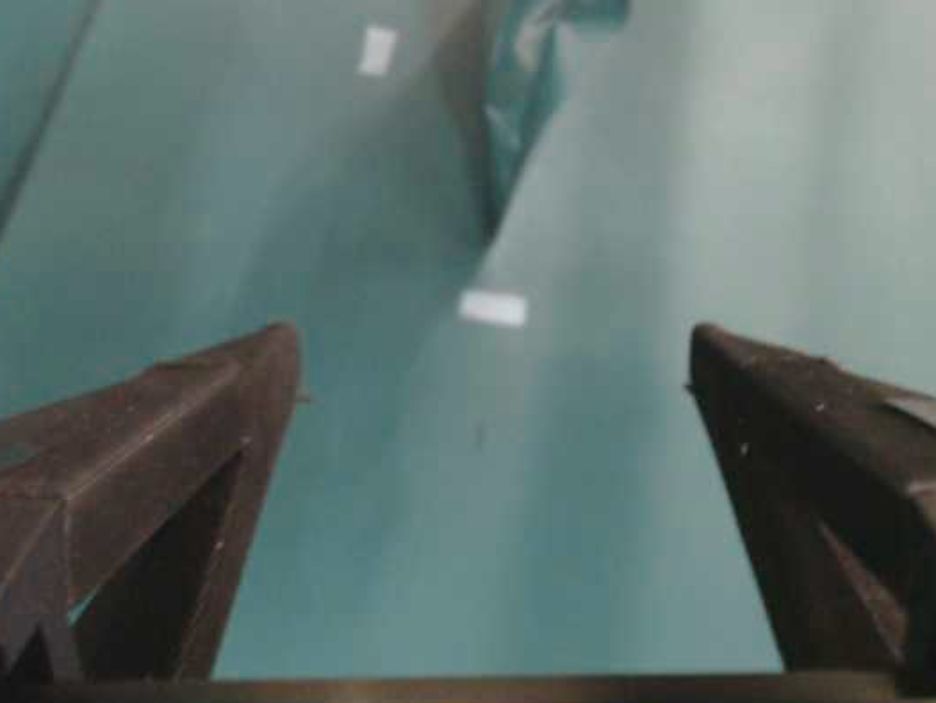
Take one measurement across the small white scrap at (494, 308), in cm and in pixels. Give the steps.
Physical size ≈ 1.8 cm
Endpoints: (461, 304), (526, 312)
Apparent size = √((526 - 461)² + (312 - 304)²) = 65 px
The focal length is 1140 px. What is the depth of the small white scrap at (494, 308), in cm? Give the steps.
Distance = focal length · physical size / apparent size = 1140 · 1.8 / 65 = 31.6 cm
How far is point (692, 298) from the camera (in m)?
0.314
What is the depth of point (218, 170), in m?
0.304
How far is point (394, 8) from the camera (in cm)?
34.2
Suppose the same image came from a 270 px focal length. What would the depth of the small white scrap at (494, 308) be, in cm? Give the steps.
Distance = focal length · physical size / apparent size = 270 · 1.8 / 65 = 7.5 cm
